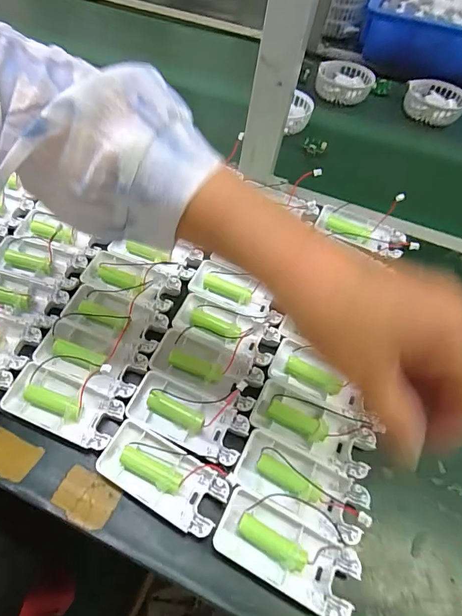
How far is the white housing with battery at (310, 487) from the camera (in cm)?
29.4
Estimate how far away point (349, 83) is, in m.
0.66
